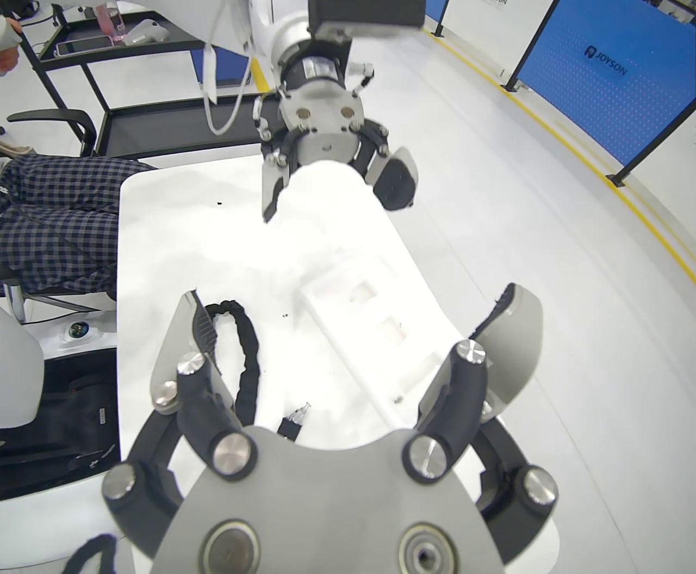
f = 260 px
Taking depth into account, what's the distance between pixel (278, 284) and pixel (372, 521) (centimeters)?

49.9 cm

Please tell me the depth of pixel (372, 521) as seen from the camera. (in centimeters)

4.7 cm

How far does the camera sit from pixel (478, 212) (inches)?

60.9 in

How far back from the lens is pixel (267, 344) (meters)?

0.469 m

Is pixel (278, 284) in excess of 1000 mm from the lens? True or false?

False

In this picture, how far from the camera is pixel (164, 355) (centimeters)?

9.2 cm

